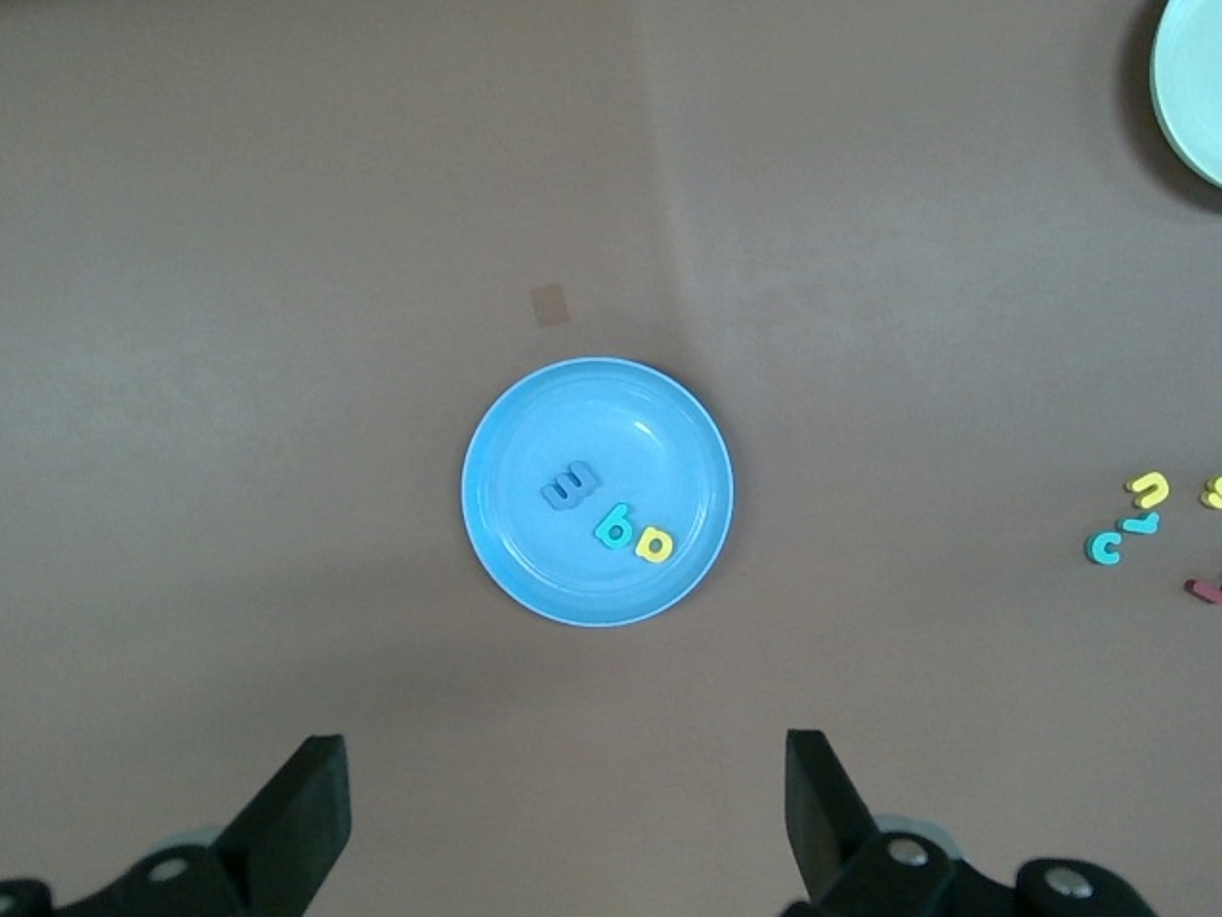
| the blue plate seen at x=596, y=472 camera range (millimetres) | 560 |
| the blue plate seen at x=596, y=472 width across (millimetres) | 197 |
